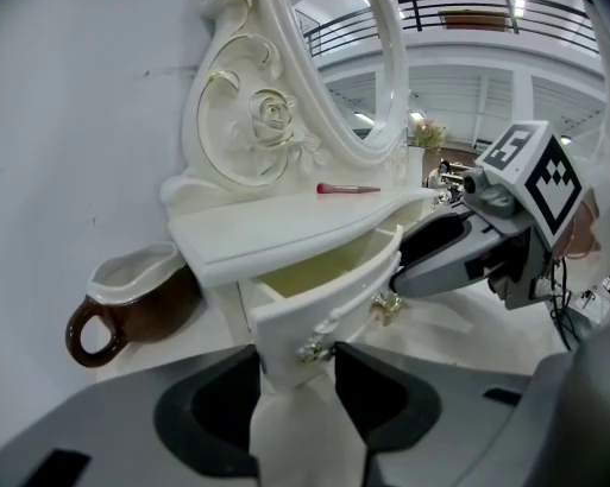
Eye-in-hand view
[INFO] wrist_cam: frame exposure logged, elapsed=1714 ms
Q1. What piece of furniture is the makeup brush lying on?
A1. A white dressing table

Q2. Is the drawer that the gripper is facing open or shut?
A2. The drawer is pulled partly open.

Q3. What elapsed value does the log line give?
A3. 1714 ms

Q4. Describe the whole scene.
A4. A robot gripper is in front of an ornate white dressing table with a mirror, a carved rose and an open drawer, while a second gripper with black-and-white markers reaches in from the right. A brush lies on the tabletop and a brown-and-white pitcher-like mug sits to the left. A large indoor space with an upper-level railing is visible behind.

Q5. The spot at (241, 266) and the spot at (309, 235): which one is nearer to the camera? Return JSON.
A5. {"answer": "spot at (241, 266)"}

